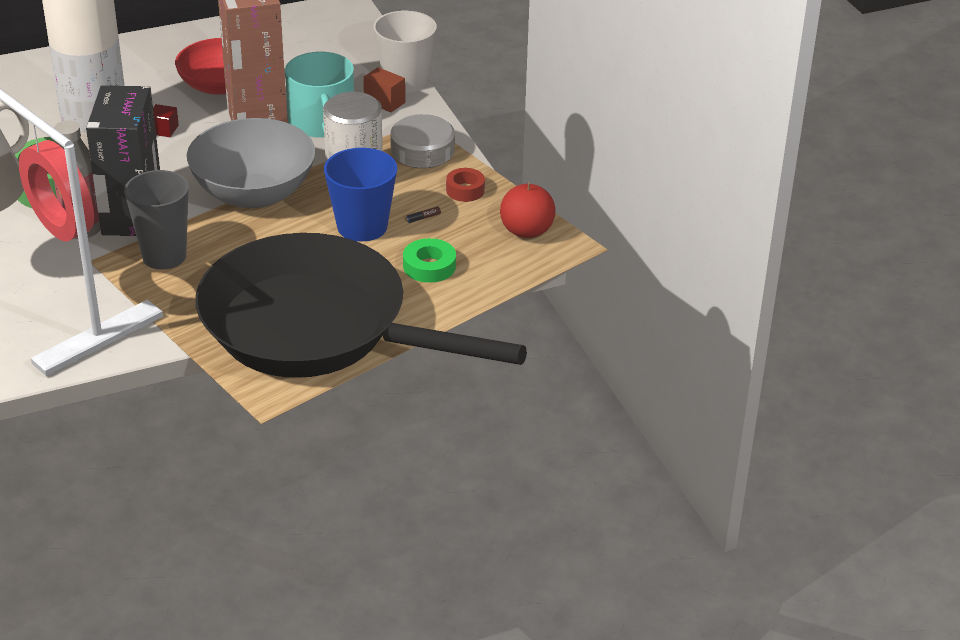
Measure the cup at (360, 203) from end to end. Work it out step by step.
Real span ≈ 11.7 cm
Edges: (360, 148), (360, 241)
Apparent span = 241 − 148 = 93 px
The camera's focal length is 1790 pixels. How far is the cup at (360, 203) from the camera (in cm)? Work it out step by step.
Depth = focal length × real span / apparent span = 1790 × 11.7 / 93 = 225.2 cm
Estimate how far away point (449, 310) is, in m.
2.12
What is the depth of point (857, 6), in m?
3.92
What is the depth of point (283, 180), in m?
2.31
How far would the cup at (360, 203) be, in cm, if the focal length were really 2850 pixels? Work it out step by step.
Depth = focal length × real span / apparent span = 2850 × 11.7 / 93 = 358.5 cm
